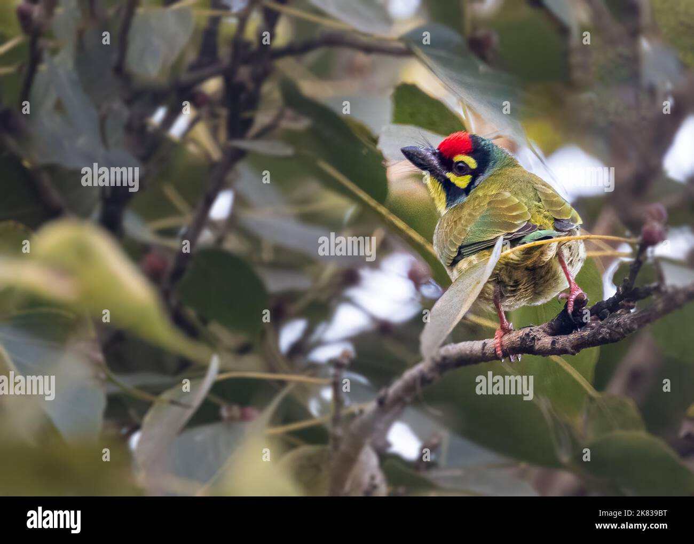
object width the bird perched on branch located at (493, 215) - 8.5 centimeters
